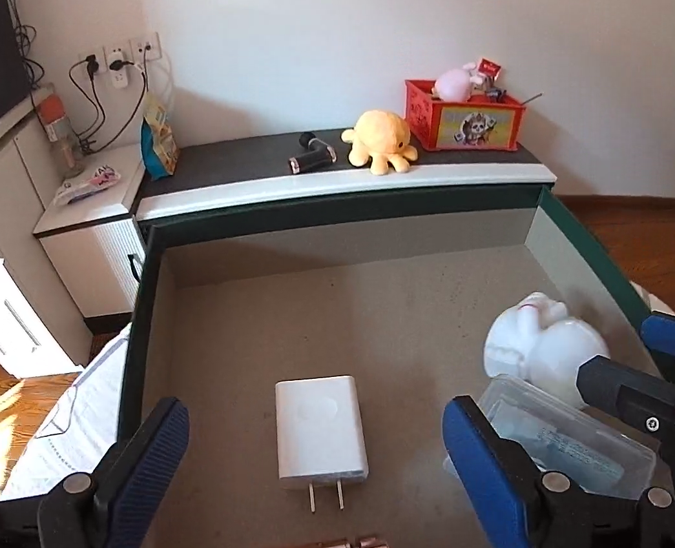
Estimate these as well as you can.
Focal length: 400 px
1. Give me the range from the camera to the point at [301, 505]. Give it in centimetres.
16 centimetres
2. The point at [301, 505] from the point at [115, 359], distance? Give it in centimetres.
15 centimetres
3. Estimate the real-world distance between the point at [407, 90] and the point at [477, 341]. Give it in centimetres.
113 centimetres
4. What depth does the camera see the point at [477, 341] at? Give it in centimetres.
23 centimetres
